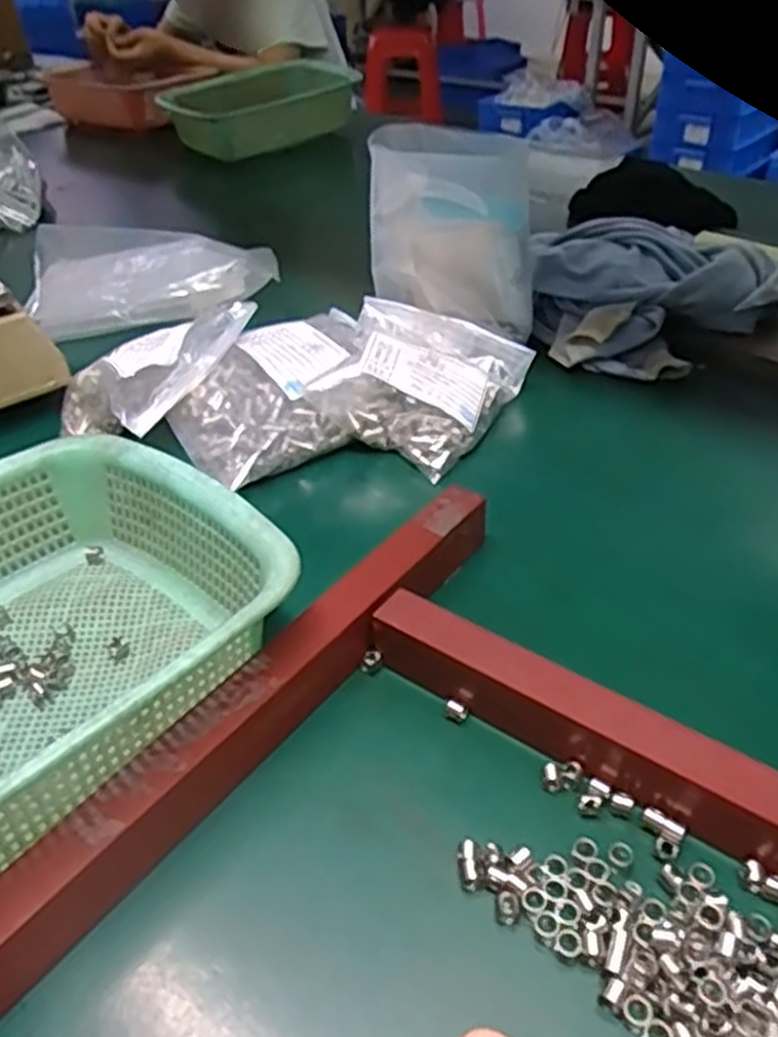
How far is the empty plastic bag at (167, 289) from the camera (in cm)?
82.8
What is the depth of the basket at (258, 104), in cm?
125.1
